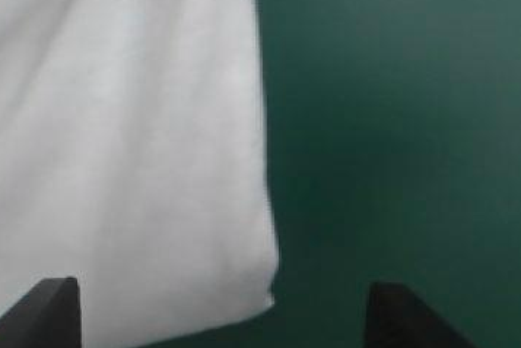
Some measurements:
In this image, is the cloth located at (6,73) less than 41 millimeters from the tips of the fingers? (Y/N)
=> N
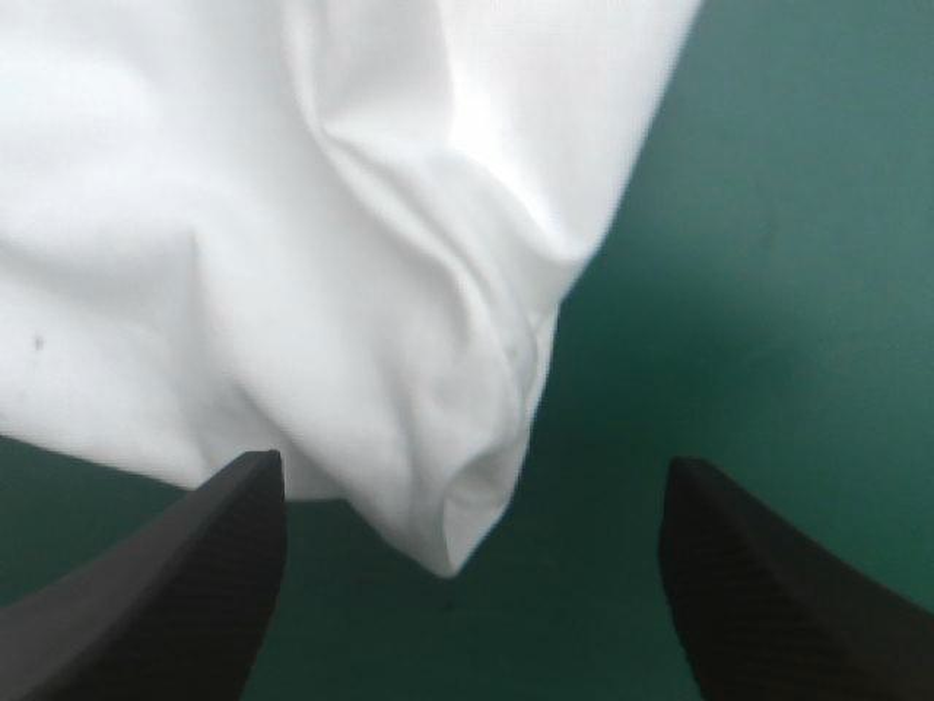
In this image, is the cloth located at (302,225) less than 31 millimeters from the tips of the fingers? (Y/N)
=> N
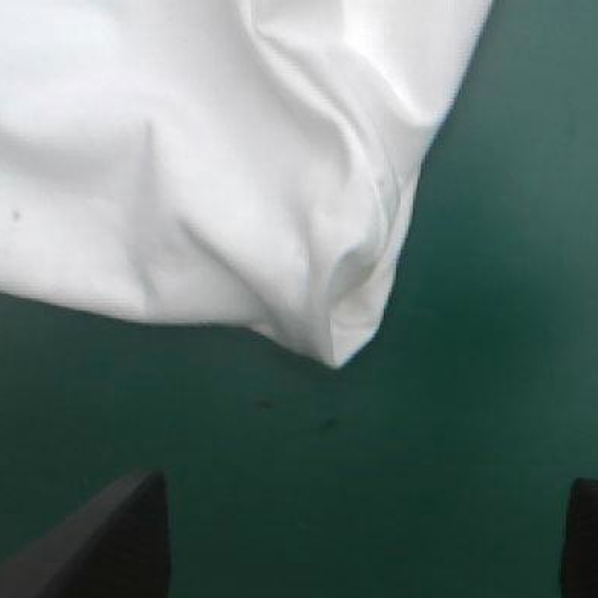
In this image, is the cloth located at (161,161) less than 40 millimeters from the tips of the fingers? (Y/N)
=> N
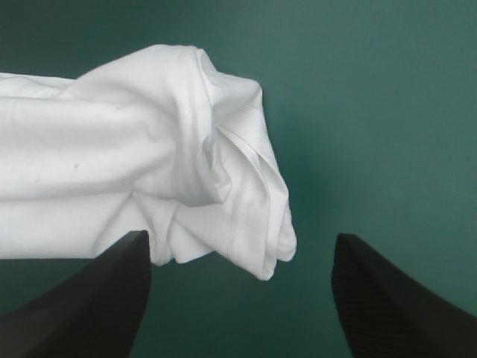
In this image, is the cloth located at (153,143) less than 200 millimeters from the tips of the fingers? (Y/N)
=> Y
